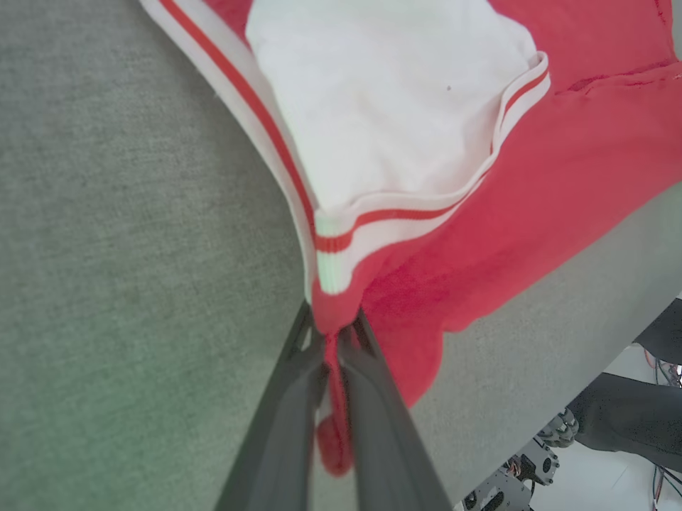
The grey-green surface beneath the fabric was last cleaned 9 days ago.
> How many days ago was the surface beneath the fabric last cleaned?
The surface was last cleaned 9 days ago.
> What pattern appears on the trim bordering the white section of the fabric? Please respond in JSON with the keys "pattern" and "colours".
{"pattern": "striped", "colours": ["red", "white"]}
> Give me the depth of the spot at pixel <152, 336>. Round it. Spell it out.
Twelve centimetres.
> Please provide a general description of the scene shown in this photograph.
A red and white piece of fabric with striped trim lies on a grey-green surface, with part of it between the dark jaws of a gripper. At the lower right, beyond the edge of the surface, dark and metallic mechanical parts and some thin cables are visible against a white background.
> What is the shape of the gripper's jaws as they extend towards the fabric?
Long and tapered
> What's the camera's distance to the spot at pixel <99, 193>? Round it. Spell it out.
Eleven centimetres.
